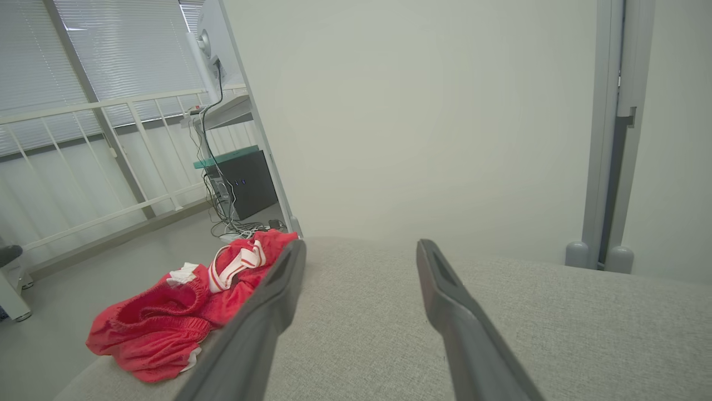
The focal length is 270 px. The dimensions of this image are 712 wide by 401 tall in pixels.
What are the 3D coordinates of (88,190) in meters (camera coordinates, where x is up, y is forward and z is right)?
(0.246, 2.046, -2.089)

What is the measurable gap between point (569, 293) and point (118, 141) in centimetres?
290.2

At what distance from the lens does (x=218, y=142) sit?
2.375 meters

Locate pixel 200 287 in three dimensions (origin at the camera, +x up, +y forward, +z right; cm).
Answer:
(-8.0, 33.7, -19.5)

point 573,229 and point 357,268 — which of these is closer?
point 357,268

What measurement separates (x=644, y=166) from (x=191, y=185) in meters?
2.915

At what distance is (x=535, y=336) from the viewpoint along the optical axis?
23.3cm

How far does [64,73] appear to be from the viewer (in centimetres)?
183.4

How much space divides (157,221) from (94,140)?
2.449ft

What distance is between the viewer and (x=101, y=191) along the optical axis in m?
2.106

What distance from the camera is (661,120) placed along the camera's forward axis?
415mm

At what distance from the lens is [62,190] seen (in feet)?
6.354

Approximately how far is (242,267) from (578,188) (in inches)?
24.50

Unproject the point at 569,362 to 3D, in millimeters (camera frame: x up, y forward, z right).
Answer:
(-107, 204, 162)

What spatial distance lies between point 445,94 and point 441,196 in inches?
9.48

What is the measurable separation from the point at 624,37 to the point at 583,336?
486mm

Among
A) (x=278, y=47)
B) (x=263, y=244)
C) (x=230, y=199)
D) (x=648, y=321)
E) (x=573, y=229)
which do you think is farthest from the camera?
(x=230, y=199)

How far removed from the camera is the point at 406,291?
1.096 feet

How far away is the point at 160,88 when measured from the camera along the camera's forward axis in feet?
7.416

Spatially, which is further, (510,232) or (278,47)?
(278,47)

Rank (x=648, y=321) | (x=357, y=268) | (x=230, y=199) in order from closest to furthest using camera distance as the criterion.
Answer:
(x=648, y=321) < (x=357, y=268) < (x=230, y=199)

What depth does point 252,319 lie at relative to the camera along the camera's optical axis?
0.071m

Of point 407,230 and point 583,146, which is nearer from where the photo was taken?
point 583,146
